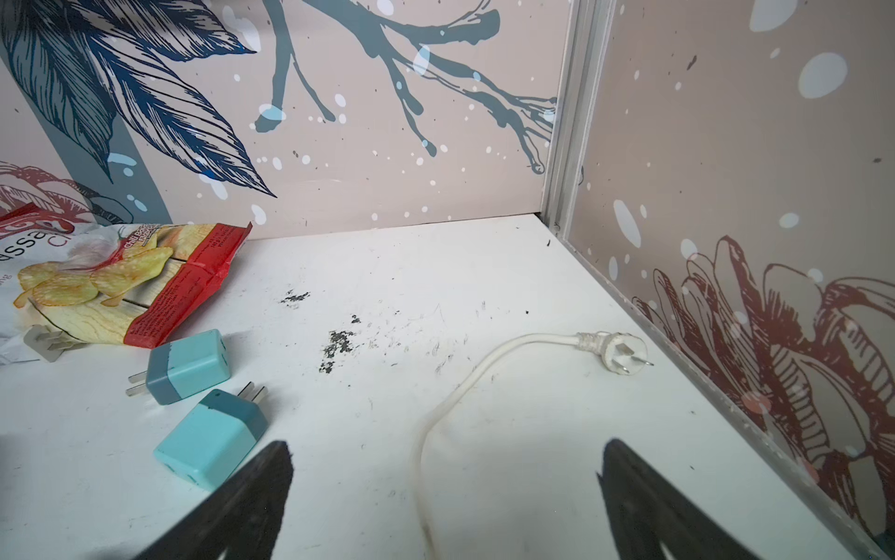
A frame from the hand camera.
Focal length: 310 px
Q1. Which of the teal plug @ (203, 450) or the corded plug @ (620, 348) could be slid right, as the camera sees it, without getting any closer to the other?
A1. the corded plug

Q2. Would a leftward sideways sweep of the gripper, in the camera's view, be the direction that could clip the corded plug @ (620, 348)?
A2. no

